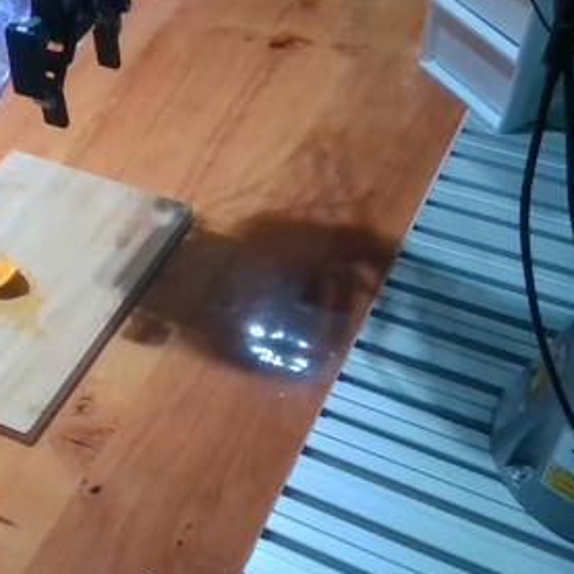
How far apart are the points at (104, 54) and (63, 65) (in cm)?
9.7
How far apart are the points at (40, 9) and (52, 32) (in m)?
0.020
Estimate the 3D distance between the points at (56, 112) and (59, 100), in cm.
1.3
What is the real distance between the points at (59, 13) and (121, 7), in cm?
10.1
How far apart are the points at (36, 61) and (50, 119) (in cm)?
6.9
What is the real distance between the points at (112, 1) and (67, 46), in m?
0.102
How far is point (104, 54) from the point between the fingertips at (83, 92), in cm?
4.4
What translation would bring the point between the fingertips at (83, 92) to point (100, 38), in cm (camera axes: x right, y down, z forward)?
1.4, -4.9, 0.6
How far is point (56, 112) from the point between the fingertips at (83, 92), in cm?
5.3
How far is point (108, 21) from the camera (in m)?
0.808
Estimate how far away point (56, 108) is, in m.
0.795
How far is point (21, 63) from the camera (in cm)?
74.3
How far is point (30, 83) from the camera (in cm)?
76.0
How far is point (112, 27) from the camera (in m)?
0.828
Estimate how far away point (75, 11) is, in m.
0.757
